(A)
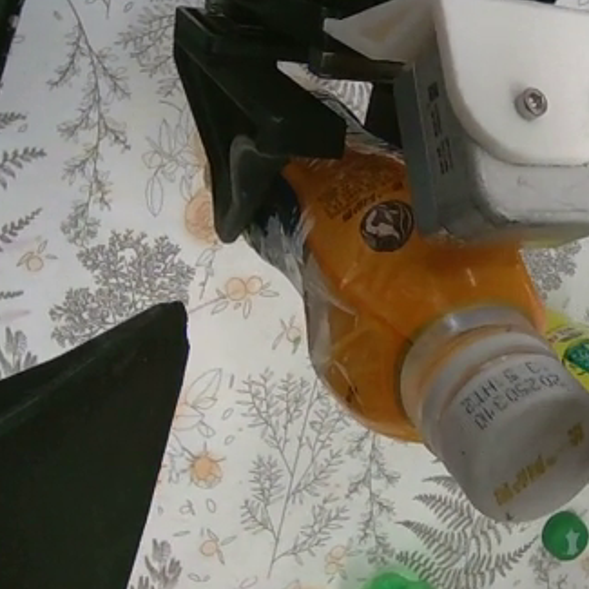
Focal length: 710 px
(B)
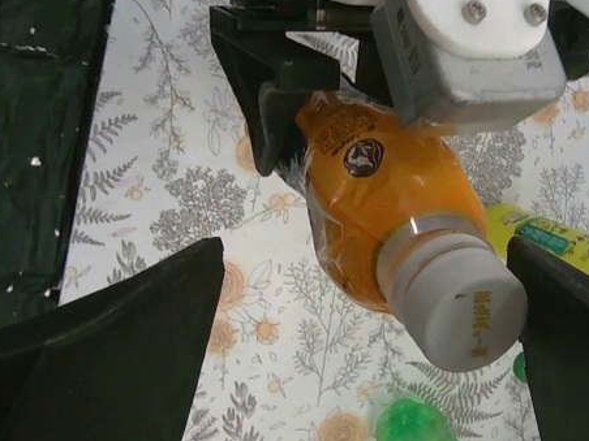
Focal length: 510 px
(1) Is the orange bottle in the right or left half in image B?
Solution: Right.
